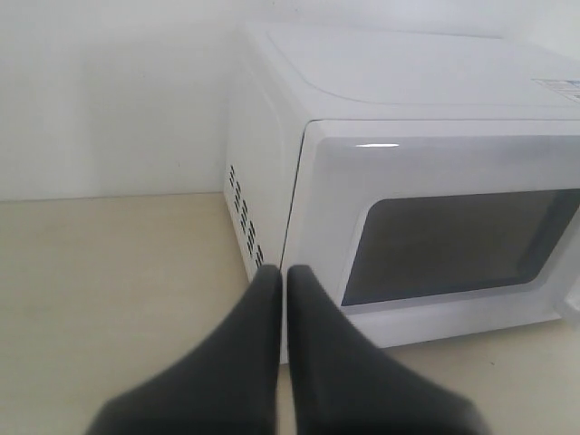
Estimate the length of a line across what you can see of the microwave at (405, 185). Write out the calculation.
True size ≈ 38.6 cm
Opposite edges: (395, 344), (416, 33)
Size in pixels = √((416 − 395)² + (344 − 33)²) = 312 px
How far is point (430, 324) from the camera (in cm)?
46.5
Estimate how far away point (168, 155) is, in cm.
62.8
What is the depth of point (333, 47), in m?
0.483
